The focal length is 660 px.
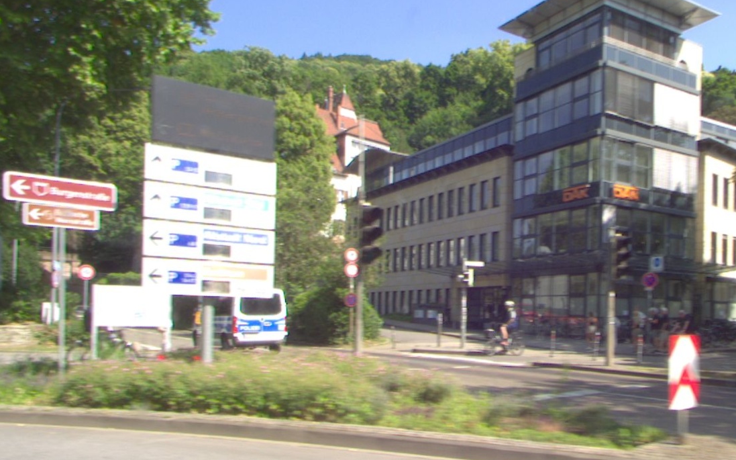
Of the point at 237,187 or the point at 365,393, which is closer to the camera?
the point at 365,393

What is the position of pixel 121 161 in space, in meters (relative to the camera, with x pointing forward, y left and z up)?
(83.37, 27.99, 7.32)

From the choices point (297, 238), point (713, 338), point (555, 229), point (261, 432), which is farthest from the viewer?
point (297, 238)

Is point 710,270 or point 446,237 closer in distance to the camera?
point 710,270

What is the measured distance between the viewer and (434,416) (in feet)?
28.6

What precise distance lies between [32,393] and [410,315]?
125 ft

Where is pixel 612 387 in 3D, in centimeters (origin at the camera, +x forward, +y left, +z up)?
(1331, -523, -320)

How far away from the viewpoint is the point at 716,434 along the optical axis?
795cm

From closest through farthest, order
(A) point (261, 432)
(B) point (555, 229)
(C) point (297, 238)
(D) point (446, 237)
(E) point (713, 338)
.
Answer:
(A) point (261, 432) < (E) point (713, 338) < (B) point (555, 229) < (C) point (297, 238) < (D) point (446, 237)

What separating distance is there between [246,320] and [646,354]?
15011 millimetres

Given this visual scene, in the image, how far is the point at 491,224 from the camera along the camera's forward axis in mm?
41569

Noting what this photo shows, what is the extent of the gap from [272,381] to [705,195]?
113 feet

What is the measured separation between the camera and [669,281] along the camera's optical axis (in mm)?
34252

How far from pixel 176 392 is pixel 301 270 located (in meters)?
27.8

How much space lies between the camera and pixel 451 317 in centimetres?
4475

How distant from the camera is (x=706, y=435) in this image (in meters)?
7.06

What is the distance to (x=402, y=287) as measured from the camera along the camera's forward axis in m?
52.0

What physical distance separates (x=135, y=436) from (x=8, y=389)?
3483 millimetres

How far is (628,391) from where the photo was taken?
12611 mm

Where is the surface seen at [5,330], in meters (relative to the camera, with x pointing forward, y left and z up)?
(25.03, 12.44, -3.49)

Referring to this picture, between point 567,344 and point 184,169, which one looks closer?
point 184,169

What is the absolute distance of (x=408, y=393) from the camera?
10.2 metres

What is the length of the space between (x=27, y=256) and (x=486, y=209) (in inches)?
1742
